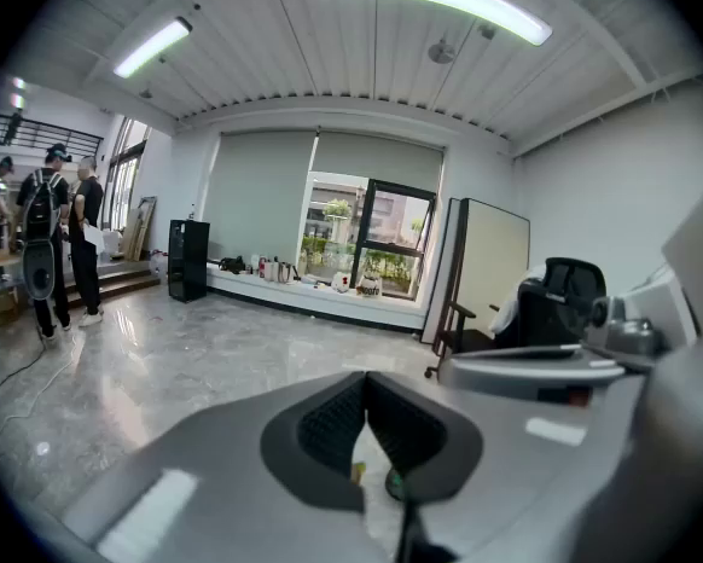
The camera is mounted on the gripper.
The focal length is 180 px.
I need to know: is pixel column 220, row 393 over 0.4 m from the camera? Answer yes or no.
=> Yes
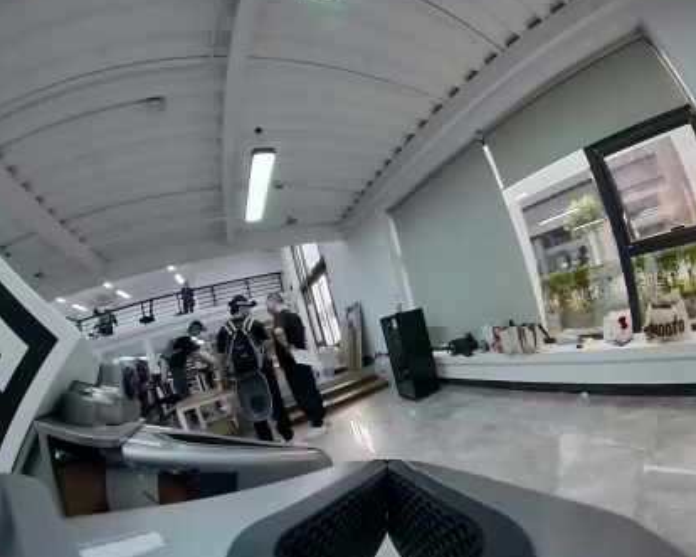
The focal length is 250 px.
I need to know: is pixel column 606, row 185 over 0.8 m from the camera? Answer yes or no.
=> Yes
